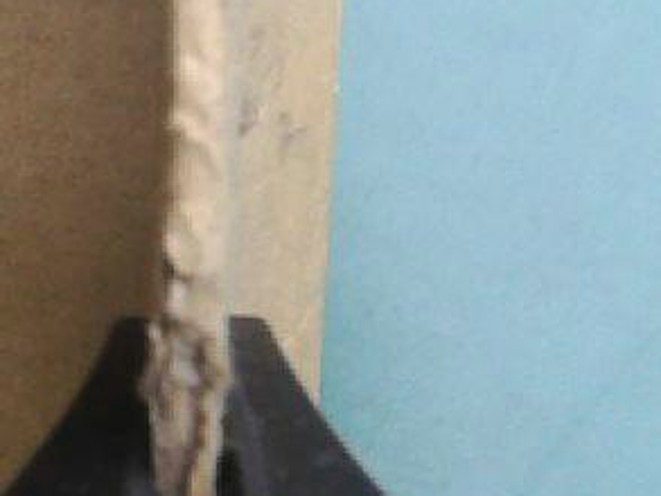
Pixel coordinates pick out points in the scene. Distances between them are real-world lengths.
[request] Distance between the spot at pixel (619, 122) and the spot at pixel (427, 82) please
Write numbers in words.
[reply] Five centimetres.
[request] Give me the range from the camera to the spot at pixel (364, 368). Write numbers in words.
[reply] Thirty-two centimetres.
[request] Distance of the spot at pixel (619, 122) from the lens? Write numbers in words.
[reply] Thirty-three centimetres.
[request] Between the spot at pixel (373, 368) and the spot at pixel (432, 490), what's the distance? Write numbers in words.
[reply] Four centimetres.
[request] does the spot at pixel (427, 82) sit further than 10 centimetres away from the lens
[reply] Yes.
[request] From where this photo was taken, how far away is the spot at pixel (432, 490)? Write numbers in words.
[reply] Thirty-three centimetres.
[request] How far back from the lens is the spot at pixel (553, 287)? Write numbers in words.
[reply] Thirty-three centimetres.
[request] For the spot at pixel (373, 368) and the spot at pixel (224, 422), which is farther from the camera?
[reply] The spot at pixel (373, 368).
